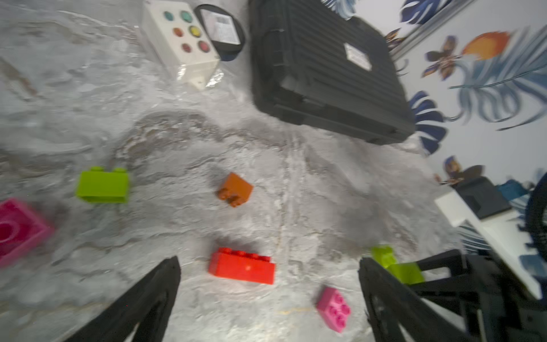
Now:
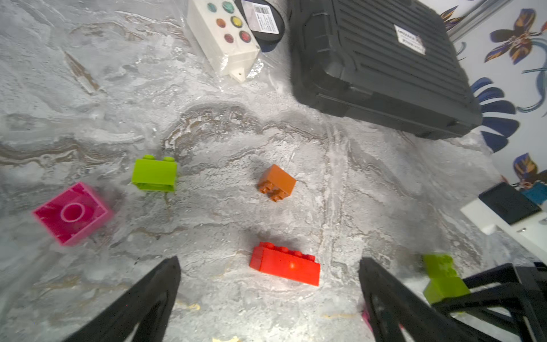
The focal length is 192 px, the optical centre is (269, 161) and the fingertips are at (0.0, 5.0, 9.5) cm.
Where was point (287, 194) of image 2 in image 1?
[244, 199]
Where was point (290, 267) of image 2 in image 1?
[246, 269]
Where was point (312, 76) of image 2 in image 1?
[269, 88]
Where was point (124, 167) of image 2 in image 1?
[68, 179]
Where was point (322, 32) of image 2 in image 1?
[278, 48]
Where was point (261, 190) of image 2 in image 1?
[220, 197]
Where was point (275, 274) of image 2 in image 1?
[234, 277]
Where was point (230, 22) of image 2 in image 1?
[188, 32]
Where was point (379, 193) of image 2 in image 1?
[333, 194]
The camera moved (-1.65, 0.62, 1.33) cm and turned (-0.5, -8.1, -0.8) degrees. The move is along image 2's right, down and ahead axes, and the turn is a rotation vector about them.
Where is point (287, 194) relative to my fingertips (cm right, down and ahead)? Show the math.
Match in image 1: (244, 199)
Lens distortion: small
With the camera's turn undone = (244, 199) rotated by (0.5, 8.1, 0.8) degrees = (271, 197)
Shift in x = 271 - 287 = -16 px
Pixels from centre = 271 - 269 = 2 px
Depth = (focal length * move right - pixels from centre * move ahead) / shift = (192 * (-1.65) - 2 * 1.33) / (-16) = (-316.8 - 2.66) / (-16) = -319.46 / (-16) = 20.0 cm
Right of the camera ≈ 1.8 cm
Down from the camera ≈ 3.1 cm
Offset = (right, down, depth) - fingertips = (1.8, 3.1, 20.0) - (0.0, 5.0, 9.5) = (1.8, -1.9, 10.5) cm
Between the fingers? no
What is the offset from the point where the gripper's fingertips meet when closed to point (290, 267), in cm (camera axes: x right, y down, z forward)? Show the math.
Match in image 1: (246, 269)
Lens distortion: small
With the camera's turn undone = (246, 269) rotated by (0.5, 8.1, 0.8) degrees = (272, 266)
Shift in x = 272 - 290 = -18 px
Pixels from centre = 272 - 269 = 3 px
Depth = (focal length * move right - pixels from centre * move ahead) / shift = (192 * (-1.65) - 3 * 1.33) / (-18) = (-316.8 - 3.99) / (-18) = -320.79 / (-18) = 17.8 cm
Right of the camera ≈ 2.0 cm
Down from the camera ≈ 9.2 cm
Offset = (right, down, depth) - fingertips = (2.0, 9.2, 17.8) - (0.0, 5.0, 9.5) = (2.0, 4.2, 8.3) cm
Between the fingers? no
